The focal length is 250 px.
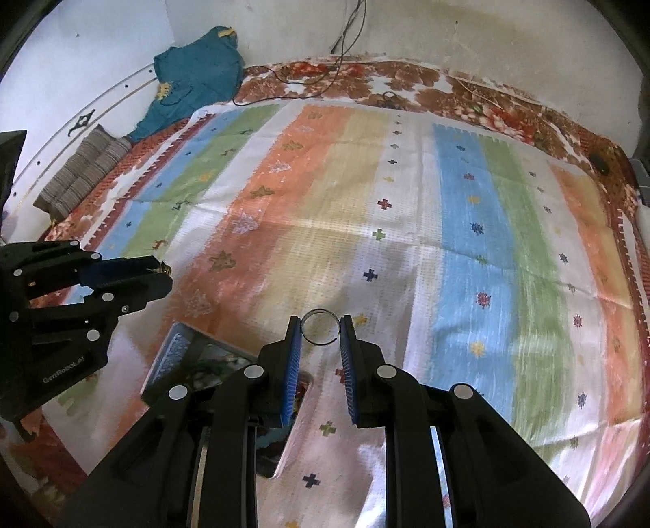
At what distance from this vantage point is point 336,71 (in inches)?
26.15

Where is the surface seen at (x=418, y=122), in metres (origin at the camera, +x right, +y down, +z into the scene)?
(0.219, -0.334, 0.486)

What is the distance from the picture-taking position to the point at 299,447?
7.35 inches

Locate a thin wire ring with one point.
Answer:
(320, 328)

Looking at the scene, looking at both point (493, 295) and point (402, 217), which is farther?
point (402, 217)

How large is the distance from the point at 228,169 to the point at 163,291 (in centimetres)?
36.0

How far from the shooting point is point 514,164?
39.9cm

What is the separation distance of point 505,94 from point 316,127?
0.667 meters

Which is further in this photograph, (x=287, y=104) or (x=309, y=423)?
(x=287, y=104)

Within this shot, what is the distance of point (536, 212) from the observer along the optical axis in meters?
0.324

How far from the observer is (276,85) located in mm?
659

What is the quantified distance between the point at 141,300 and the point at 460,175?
1.532 ft

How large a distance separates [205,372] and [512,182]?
0.583m

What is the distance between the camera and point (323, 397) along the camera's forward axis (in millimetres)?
216

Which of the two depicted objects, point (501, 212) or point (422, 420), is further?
point (501, 212)

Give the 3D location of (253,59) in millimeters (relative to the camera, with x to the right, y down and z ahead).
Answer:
(-298, -862, 748)

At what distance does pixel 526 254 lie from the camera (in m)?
0.279

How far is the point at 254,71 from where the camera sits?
72.0 cm
